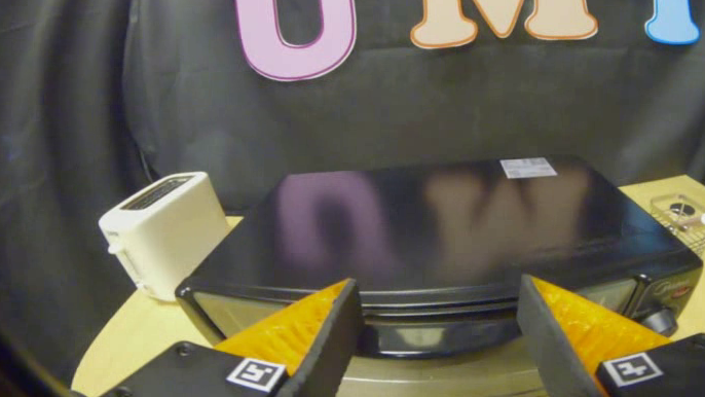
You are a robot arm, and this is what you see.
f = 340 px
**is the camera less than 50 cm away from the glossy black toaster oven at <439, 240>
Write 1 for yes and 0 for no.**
1

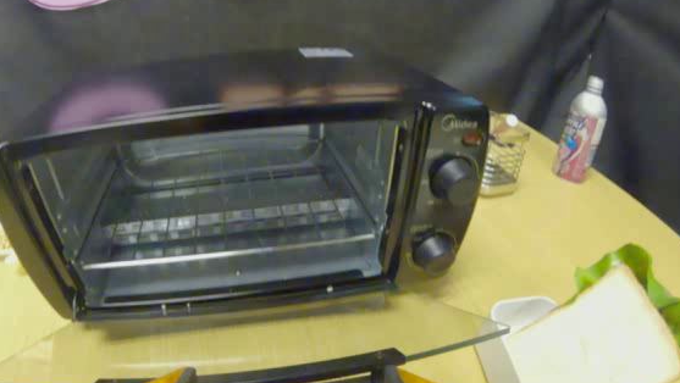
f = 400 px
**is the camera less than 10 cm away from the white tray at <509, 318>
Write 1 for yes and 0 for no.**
0

